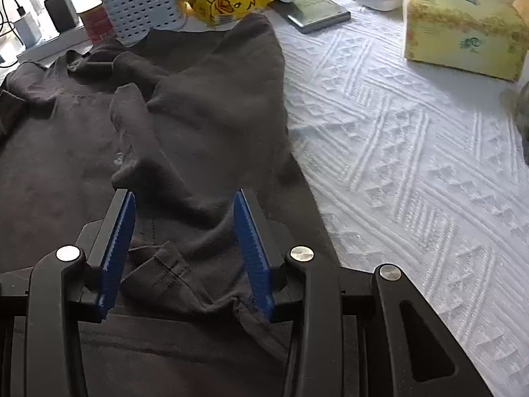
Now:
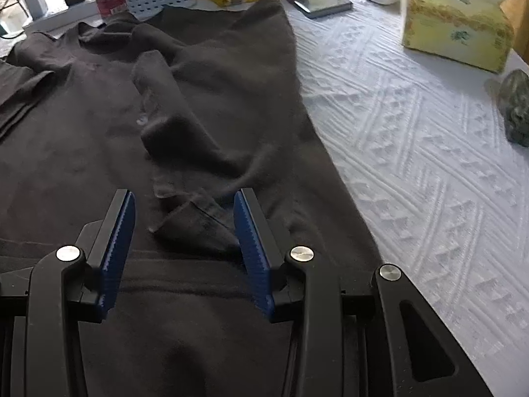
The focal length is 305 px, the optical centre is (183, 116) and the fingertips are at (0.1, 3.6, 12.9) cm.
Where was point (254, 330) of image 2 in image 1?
[217, 396]
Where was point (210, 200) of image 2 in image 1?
[177, 256]
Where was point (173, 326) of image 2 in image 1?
[133, 386]
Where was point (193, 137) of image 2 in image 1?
[164, 183]
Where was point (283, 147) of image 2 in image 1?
[262, 194]
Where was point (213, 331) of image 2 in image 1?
[175, 393]
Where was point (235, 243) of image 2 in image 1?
[197, 303]
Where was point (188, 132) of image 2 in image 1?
[159, 177]
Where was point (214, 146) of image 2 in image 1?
[187, 193]
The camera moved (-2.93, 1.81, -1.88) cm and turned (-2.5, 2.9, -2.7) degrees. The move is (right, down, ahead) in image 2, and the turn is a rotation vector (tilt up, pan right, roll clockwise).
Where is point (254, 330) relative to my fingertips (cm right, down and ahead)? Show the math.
Match in image 1: (217, 396)
Lens distortion: too large to triangulate
Depth by eye ≈ 11.3 cm
Right of the camera ≈ 3.3 cm
Down from the camera ≈ 9.9 cm
Offset = (right, down, depth) - fingertips = (3.3, 9.9, 11.3) - (0.1, 3.6, 12.9) = (3.2, 6.3, -1.6) cm
Between the fingers? no
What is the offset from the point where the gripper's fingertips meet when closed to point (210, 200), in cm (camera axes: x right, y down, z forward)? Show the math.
Match in image 1: (177, 256)
Lens distortion: large, but it has little effect on this depth
With the camera's turn undone = (177, 256) rotated by (2.5, -2.9, 2.7) degrees = (156, 240)
Disparity in x = 156 - 210 = -54 px
Pixels from centre = 156 - 183 = -27 px
Depth = (focal length × move right - pixels from centre × move ahead) / disparity = (305 × (-2.93) - (-27) × (-1.88)) / (-54) = (-893.65 - 50.76) / (-54) = -944.41 / (-54) = 17.5 cm
Right of the camera ≈ 1.6 cm
Down from the camera ≈ 5.0 cm
Offset = (right, down, depth) - fingertips = (1.6, 5.0, 17.5) - (0.1, 3.6, 12.9) = (1.5, 1.4, 4.6) cm
Between the fingers? no
